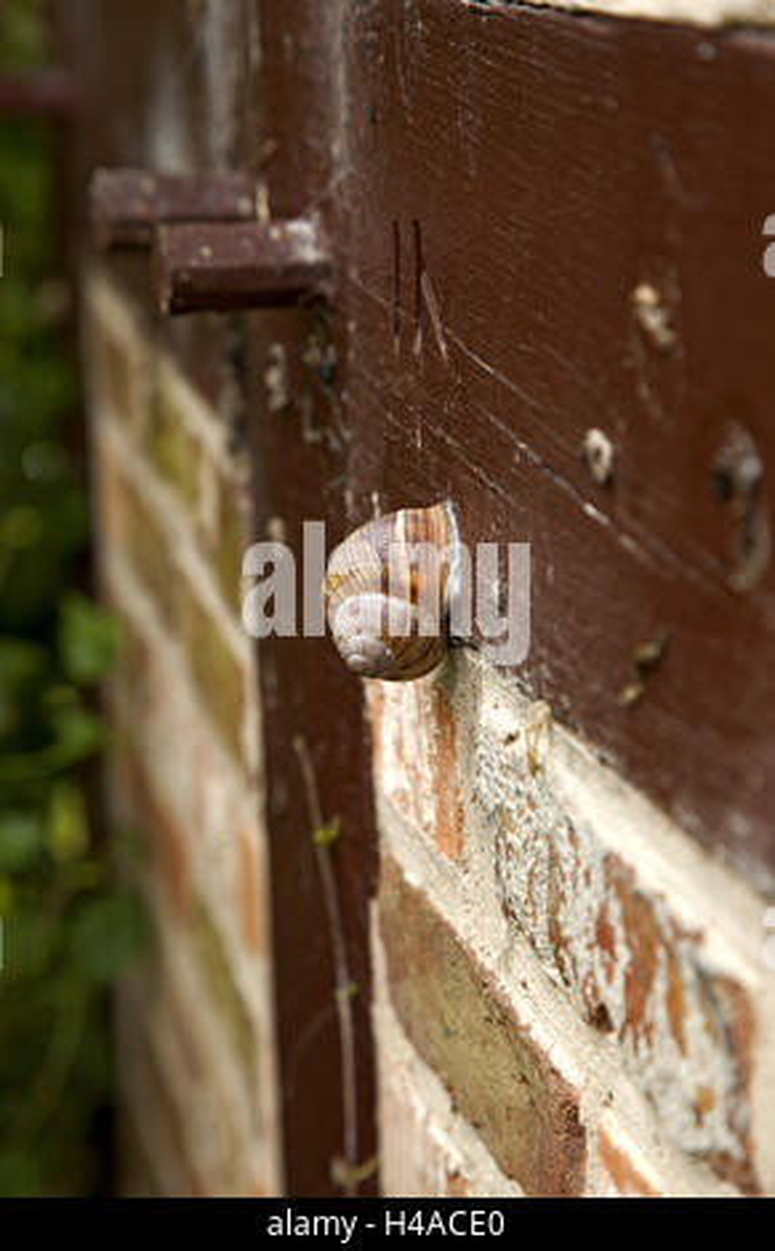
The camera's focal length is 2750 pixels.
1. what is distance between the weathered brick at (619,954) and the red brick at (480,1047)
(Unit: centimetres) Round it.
9 cm
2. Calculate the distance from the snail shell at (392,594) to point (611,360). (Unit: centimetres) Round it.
9 cm
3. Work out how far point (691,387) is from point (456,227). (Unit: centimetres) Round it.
10 cm
